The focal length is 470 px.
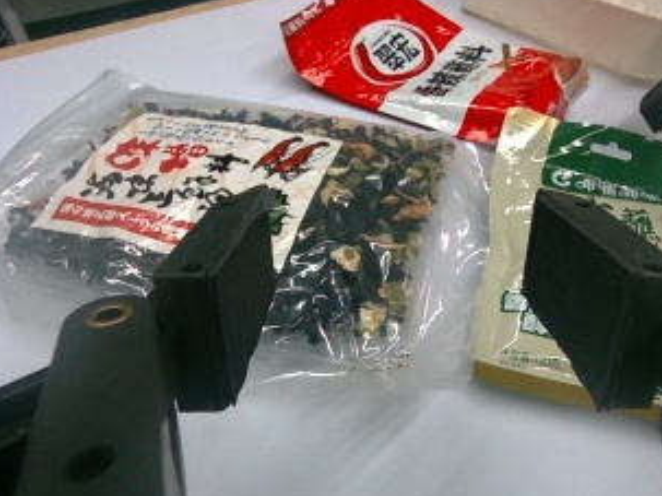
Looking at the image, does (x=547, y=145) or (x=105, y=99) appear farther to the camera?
(x=105, y=99)

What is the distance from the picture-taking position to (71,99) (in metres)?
0.310

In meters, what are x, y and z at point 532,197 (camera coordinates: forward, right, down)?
(0.252, 0.111, -0.028)

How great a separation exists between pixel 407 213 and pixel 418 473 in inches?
4.52

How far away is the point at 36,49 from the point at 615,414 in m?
0.502

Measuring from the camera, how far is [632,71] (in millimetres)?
355

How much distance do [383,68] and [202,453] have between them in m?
0.299

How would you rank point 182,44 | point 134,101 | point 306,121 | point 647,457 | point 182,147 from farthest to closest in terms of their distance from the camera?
point 182,44
point 134,101
point 306,121
point 182,147
point 647,457

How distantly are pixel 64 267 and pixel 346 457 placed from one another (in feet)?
0.455

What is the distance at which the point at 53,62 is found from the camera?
37.7cm

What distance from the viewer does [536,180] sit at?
0.853 feet

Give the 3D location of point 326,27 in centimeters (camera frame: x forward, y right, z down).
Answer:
(36.5, -0.3, -17.0)

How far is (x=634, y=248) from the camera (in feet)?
0.258

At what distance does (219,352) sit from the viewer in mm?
80

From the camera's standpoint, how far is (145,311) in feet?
0.250

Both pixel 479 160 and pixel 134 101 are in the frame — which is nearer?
pixel 479 160

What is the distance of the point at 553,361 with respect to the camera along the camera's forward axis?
183 mm
